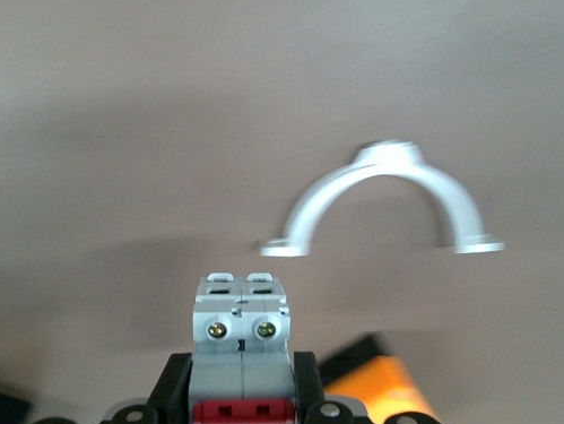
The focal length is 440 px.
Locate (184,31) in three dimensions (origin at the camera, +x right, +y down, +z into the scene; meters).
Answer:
(-0.056, -0.105, 0.252)

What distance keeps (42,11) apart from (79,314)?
193 millimetres

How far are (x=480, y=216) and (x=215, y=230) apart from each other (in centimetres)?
18.2

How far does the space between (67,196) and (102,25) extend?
0.106 metres

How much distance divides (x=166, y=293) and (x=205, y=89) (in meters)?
0.139

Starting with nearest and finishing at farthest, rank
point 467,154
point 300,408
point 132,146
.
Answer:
point 300,408 → point 132,146 → point 467,154

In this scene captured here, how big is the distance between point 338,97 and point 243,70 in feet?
0.198

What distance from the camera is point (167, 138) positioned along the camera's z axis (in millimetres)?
269

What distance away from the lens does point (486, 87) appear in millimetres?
278

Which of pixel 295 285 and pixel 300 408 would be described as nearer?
pixel 300 408

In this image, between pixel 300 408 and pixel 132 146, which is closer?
pixel 300 408

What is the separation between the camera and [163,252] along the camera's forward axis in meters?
0.291

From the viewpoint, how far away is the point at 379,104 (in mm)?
275

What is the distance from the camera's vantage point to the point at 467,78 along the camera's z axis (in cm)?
27.5

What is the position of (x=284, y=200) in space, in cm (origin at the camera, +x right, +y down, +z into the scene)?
(0.1, -0.7, 28.8)

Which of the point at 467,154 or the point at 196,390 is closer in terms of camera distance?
the point at 196,390

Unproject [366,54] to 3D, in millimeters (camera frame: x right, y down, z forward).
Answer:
(51, -95, 265)

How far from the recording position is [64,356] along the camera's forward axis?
0.307 meters

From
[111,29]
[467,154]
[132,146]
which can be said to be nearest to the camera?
[111,29]

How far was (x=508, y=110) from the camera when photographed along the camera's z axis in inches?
11.18

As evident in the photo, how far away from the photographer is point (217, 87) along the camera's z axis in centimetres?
26.3

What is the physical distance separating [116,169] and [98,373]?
6.08 inches

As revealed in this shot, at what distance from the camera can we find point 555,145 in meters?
0.294
